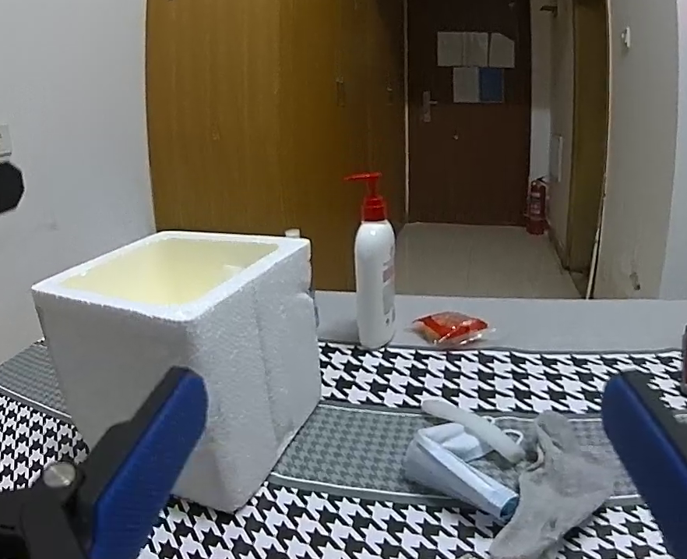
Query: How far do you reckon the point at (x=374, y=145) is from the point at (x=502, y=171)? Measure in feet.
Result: 4.8 feet.
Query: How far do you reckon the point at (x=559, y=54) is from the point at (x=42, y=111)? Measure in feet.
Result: 10.5 feet.
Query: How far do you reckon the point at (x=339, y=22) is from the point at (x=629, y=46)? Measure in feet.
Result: 4.3 feet.
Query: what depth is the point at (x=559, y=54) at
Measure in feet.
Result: 9.5 feet.
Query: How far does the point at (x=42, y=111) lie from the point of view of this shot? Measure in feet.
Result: 3.9 feet.
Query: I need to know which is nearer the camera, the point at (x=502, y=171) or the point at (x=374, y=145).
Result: The point at (x=374, y=145).
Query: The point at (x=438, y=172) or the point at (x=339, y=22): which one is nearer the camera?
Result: The point at (x=339, y=22).
